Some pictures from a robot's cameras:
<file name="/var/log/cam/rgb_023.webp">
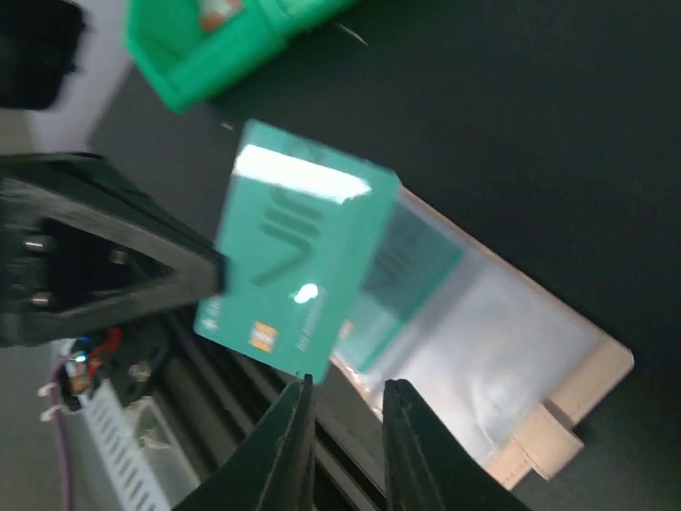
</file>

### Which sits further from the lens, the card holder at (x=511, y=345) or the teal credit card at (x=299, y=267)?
the card holder

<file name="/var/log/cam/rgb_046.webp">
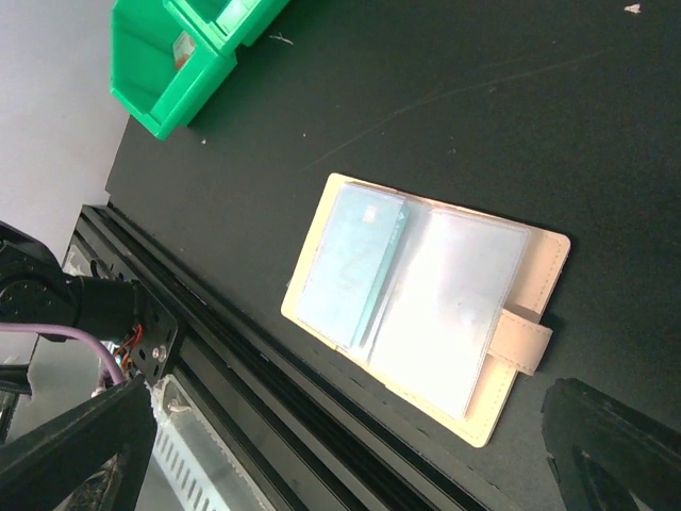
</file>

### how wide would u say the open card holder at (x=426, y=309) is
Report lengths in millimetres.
about 103 millimetres

